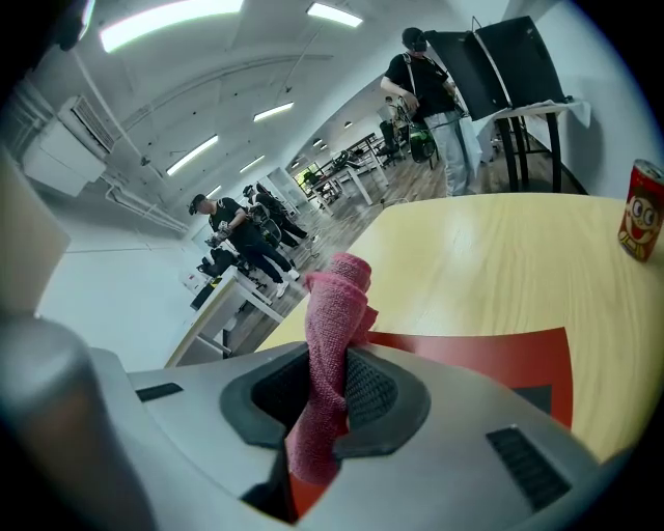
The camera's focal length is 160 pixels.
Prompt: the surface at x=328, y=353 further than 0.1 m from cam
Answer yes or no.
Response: No.

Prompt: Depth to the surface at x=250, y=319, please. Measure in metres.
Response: Close to 2.12 m.

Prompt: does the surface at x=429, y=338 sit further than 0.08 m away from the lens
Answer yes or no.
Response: Yes.

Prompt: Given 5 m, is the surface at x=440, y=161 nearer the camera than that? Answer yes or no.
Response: Yes.

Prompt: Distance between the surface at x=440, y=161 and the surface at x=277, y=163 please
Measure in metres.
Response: roughly 5.38 m

